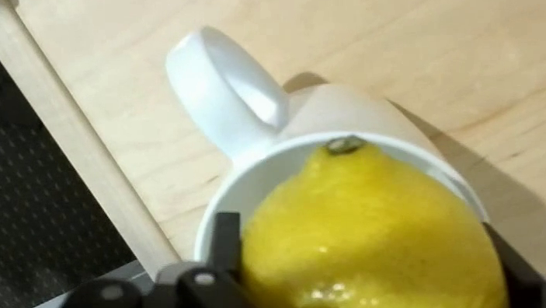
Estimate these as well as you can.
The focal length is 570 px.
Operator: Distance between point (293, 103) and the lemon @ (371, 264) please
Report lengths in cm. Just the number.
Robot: 9.6
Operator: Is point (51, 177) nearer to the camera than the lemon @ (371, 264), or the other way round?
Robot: lemon @ (371, 264)
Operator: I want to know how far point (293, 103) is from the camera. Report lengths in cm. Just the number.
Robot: 20.9
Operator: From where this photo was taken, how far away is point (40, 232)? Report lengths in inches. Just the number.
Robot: 43.8
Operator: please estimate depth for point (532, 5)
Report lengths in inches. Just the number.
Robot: 9.7
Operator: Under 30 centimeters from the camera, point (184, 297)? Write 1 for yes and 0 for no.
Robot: 1
